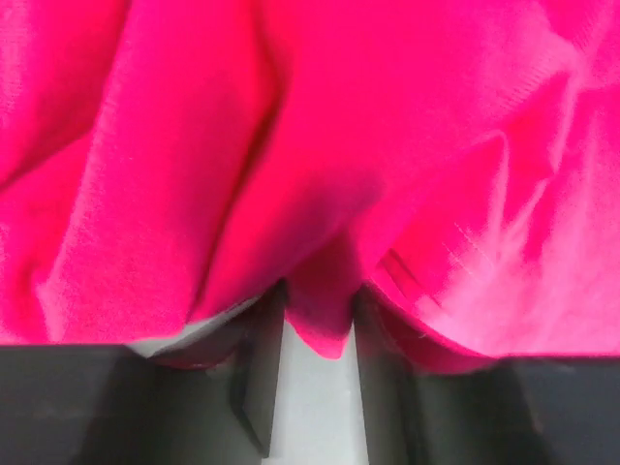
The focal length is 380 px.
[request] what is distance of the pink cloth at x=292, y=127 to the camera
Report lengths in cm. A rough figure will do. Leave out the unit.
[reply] 11
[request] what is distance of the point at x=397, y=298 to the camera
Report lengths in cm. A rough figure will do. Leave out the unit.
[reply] 14
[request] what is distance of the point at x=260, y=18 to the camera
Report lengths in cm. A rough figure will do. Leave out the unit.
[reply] 10
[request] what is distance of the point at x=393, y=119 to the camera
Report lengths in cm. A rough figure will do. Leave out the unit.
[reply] 11
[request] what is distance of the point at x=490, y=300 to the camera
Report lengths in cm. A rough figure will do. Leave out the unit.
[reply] 15
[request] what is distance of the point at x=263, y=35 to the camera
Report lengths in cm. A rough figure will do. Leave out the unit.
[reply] 10
